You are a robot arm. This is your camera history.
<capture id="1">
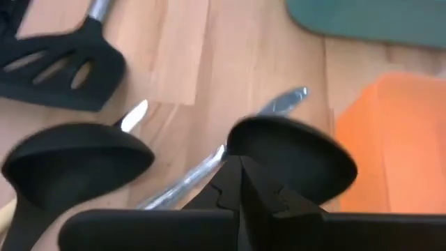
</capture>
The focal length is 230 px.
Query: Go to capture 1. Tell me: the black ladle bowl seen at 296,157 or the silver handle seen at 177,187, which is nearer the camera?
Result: black ladle bowl
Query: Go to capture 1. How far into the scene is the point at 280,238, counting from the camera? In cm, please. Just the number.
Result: 5.4
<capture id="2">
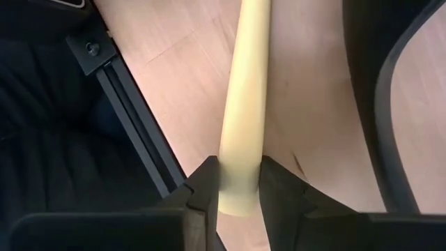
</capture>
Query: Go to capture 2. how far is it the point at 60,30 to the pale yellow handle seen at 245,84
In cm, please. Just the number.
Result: 9.4
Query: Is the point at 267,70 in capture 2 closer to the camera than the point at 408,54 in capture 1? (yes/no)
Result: yes
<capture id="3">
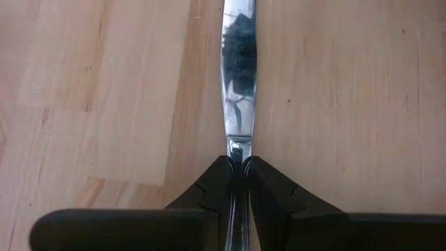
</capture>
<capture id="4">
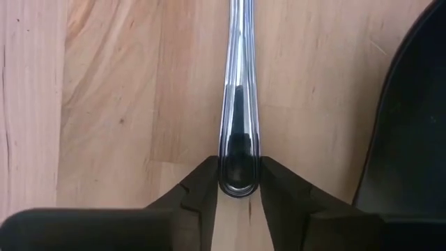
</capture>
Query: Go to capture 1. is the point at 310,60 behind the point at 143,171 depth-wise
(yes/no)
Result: yes
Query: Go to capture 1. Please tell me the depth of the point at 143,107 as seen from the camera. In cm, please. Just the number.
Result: 22.1
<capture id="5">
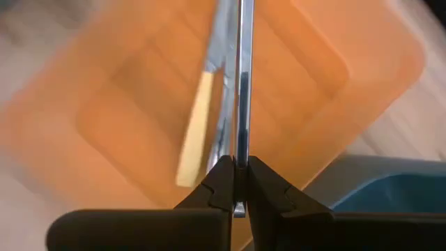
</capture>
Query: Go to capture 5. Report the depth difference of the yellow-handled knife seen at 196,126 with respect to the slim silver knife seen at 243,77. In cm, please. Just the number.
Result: 12.3
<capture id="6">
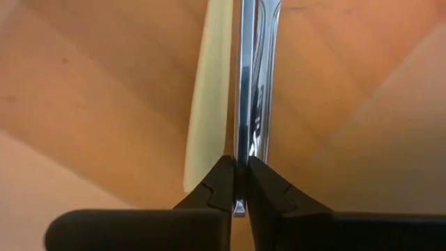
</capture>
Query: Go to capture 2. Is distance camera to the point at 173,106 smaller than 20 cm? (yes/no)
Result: yes
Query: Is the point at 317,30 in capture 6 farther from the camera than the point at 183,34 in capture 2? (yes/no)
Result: yes
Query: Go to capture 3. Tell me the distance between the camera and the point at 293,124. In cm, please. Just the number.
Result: 10.9
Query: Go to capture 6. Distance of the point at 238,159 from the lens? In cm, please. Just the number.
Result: 10.2
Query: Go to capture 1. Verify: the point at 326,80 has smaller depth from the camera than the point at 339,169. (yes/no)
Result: no
